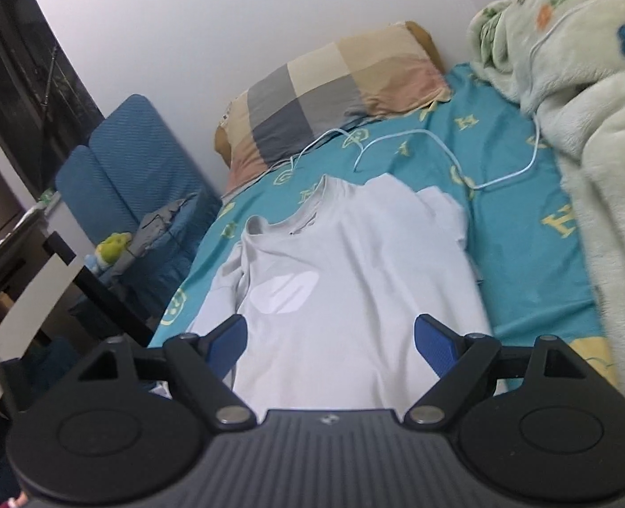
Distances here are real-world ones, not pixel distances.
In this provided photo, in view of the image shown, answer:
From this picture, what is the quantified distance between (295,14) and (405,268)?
106.4 cm

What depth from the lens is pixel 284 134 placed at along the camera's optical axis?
35.24 inches

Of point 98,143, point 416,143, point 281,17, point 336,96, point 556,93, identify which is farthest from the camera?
point 98,143

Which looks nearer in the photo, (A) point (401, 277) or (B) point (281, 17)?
(A) point (401, 277)

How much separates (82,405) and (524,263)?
35.0 cm

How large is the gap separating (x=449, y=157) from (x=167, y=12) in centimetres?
118.4

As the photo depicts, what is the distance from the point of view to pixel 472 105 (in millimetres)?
575

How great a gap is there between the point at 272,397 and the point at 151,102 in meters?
1.30

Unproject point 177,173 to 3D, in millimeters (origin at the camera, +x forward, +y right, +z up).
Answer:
(1276, -567, 329)

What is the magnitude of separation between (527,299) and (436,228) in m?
0.12

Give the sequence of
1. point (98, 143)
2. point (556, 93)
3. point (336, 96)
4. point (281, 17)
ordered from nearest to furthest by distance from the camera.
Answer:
point (556, 93) → point (336, 96) → point (281, 17) → point (98, 143)

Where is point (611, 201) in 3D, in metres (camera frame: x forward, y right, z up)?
(0.141, 0.185, 0.031)

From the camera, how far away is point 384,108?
30.86 inches

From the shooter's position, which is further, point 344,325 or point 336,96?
point 336,96

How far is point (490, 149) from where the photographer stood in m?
0.44

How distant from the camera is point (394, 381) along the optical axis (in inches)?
9.27

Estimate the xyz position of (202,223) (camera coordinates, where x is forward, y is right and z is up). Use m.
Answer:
(1.106, -0.382, 0.104)

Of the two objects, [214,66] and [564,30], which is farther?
[214,66]

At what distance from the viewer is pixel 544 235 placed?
0.945ft

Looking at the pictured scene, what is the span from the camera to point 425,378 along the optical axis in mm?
222

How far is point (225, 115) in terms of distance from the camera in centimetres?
108.9

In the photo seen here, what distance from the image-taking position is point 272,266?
1.517ft

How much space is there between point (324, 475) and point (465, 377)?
0.05 meters
